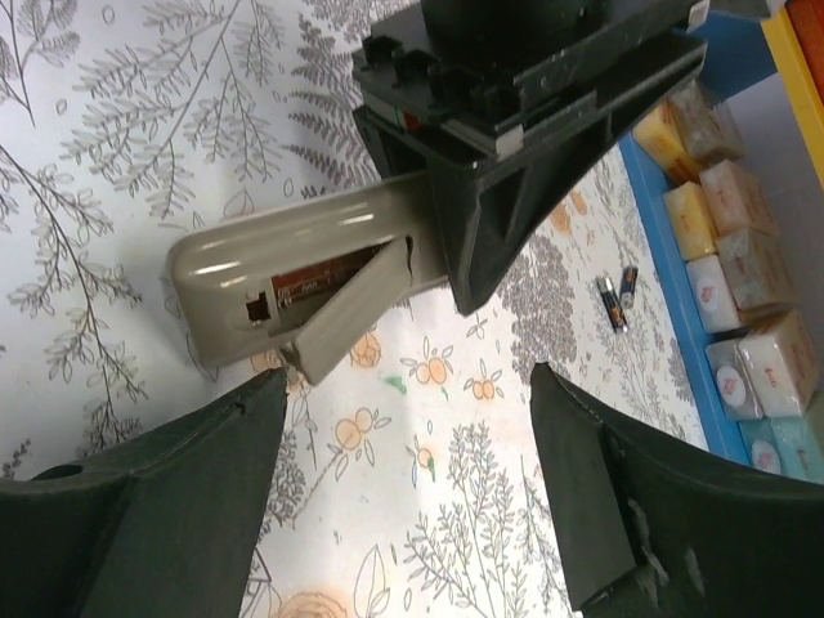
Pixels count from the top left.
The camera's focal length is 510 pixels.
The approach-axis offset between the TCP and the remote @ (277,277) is 0.028 metres.
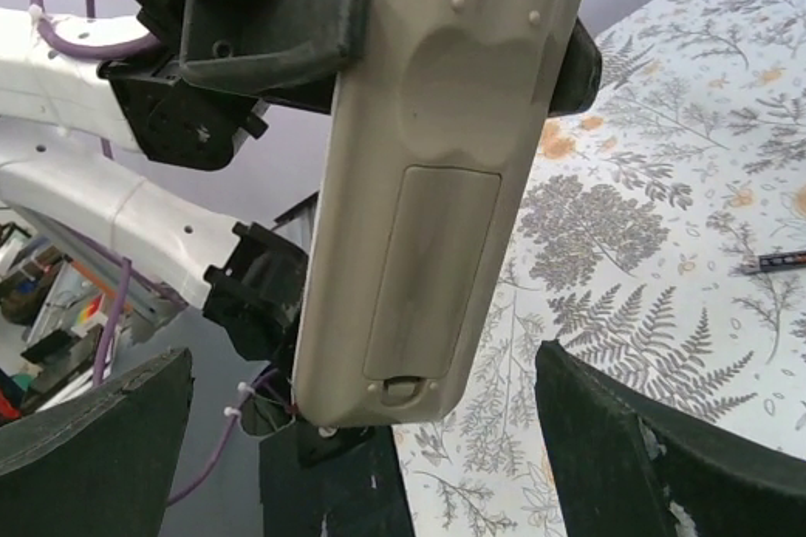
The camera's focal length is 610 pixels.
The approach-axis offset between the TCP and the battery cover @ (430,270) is 0.010 metres.
